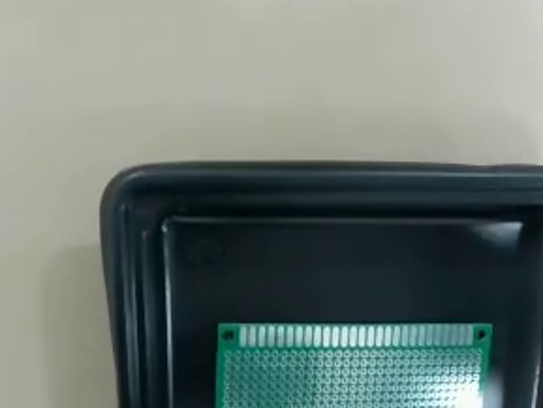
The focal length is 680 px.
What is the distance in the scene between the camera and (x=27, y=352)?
0.17m

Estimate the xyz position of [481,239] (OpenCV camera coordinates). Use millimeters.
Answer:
(60, 9, 188)

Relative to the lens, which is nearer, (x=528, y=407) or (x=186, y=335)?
(x=186, y=335)

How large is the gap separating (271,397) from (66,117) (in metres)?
0.09

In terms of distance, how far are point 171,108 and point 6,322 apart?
71 millimetres

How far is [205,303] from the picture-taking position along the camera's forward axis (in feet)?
0.57

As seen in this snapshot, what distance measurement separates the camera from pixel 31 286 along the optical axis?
16.8cm

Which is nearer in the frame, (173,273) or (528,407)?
(173,273)

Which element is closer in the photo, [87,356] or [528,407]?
[87,356]

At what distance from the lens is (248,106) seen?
0.573 feet

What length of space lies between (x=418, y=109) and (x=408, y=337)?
63 millimetres

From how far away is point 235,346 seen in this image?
177 millimetres

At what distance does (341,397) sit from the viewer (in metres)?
0.18

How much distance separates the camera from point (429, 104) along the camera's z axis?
18.4 cm

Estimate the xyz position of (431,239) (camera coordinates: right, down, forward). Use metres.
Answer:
(0.044, 0.009, 0.185)

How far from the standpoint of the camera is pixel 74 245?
169 millimetres

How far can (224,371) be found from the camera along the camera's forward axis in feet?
0.58

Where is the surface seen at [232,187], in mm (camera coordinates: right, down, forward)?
(-8, -4, 145)

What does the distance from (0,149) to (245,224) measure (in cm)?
6.6

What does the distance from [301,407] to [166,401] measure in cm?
3.8

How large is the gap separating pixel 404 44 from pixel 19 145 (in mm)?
106
